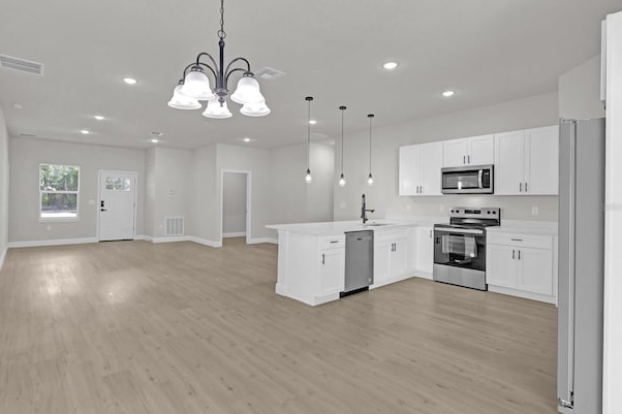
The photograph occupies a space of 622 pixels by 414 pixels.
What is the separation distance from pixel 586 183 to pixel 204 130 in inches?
278

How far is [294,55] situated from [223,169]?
20.3ft

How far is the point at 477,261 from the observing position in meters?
5.09

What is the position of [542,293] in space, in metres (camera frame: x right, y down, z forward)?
(2.96, 1.11, 4.48)

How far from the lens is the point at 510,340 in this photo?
3.29 m

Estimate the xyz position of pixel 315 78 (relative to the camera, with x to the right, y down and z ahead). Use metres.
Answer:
(0.06, -1.60, 4.36)

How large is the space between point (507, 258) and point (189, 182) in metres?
8.71

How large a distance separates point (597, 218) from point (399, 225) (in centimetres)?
353

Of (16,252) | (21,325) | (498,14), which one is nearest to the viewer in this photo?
(498,14)

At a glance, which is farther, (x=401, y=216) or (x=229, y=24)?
(x=401, y=216)

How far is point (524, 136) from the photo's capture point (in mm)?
4830

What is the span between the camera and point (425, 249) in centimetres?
581

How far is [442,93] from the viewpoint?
4888 mm

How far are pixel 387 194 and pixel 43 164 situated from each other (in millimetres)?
8849

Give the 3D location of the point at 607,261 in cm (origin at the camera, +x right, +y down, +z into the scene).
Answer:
(151, 28, 180)

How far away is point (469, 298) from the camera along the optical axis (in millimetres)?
4660

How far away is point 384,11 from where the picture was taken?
2.83 m

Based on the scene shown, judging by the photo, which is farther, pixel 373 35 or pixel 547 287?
pixel 547 287

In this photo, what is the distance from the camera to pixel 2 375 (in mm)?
2544

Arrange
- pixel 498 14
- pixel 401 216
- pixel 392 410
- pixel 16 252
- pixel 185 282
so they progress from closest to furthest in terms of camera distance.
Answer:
pixel 392 410, pixel 498 14, pixel 185 282, pixel 401 216, pixel 16 252

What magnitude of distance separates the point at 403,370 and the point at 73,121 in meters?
7.39

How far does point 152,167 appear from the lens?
10.1 m

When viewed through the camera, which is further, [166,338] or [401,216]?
[401,216]
